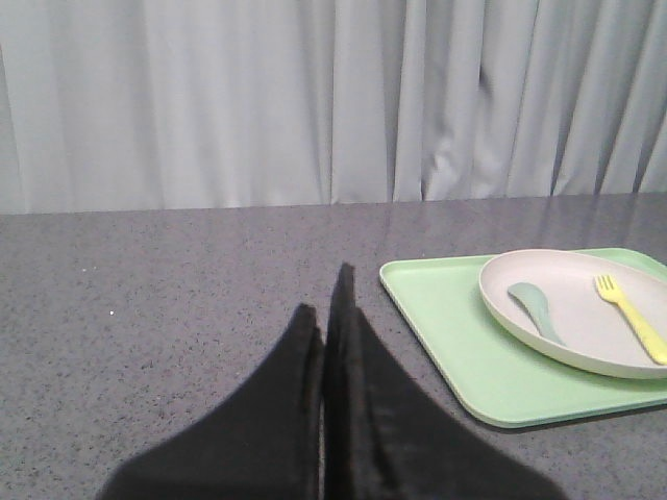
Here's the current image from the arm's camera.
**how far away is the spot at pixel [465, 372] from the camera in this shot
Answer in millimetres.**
457

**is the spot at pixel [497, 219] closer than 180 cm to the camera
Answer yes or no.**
yes

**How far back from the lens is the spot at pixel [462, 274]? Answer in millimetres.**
629

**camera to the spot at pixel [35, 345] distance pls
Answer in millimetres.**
463

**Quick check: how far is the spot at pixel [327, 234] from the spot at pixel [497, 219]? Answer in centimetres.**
28.7

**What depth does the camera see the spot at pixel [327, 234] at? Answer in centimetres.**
72.8

